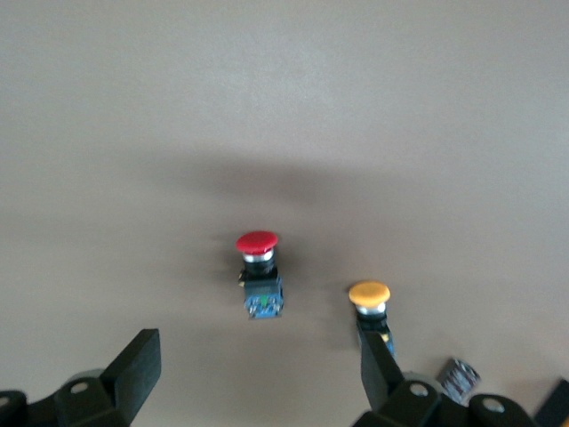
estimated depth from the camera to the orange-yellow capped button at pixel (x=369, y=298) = 323 mm.
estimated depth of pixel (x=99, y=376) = 115 mm.
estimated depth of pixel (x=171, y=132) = 309 mm.
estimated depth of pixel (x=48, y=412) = 102 mm.
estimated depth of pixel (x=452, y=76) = 303 mm.
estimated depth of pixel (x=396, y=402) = 99 mm.
